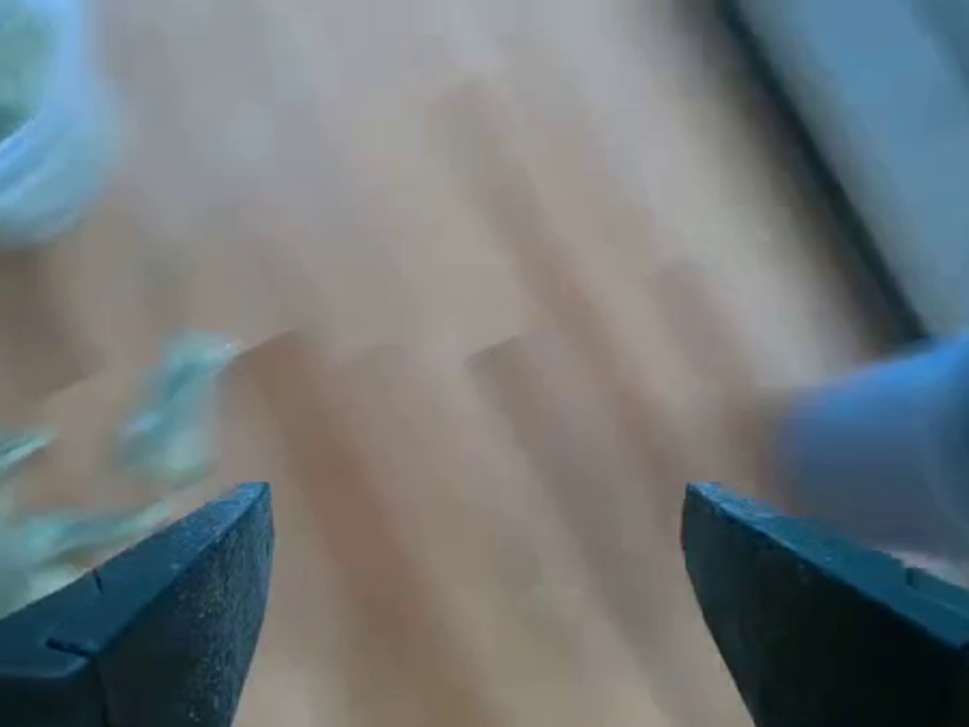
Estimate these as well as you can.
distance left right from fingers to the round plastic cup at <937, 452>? right 15.7cm
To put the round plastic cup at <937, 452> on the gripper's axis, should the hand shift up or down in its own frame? down
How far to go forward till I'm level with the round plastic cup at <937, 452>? 10.5cm
